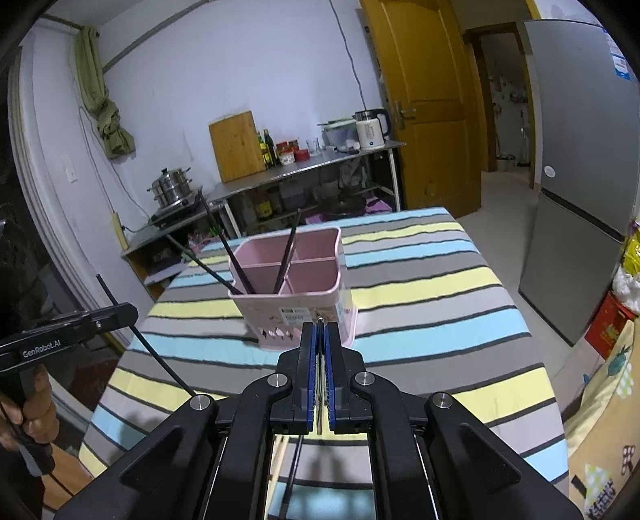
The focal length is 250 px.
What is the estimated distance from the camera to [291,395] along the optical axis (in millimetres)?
71

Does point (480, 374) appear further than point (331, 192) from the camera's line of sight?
No

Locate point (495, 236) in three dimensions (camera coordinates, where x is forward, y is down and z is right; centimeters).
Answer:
(154.5, -19.1, 132.8)

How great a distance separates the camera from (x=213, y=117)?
1373 millimetres

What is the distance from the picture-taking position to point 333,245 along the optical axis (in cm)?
33.0

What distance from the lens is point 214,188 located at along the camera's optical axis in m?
1.51

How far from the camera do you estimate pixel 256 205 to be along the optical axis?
1605 millimetres

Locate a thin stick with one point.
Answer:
(320, 320)

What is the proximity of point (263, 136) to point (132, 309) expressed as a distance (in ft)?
5.31

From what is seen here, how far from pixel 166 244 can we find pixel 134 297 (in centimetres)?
39.9

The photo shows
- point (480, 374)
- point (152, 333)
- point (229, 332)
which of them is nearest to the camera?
point (480, 374)

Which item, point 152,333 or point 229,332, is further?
point 152,333

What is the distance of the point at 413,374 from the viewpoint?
0.26 m

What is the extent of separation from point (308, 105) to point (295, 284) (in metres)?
1.61

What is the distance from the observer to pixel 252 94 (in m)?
1.37

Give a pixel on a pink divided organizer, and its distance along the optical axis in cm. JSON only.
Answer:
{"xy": [295, 304], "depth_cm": 28.2}

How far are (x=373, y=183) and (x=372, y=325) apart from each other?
5.113 feet

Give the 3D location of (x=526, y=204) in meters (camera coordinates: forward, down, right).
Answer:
(1.795, -0.569, 2.047)

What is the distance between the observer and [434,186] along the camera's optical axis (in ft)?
5.38
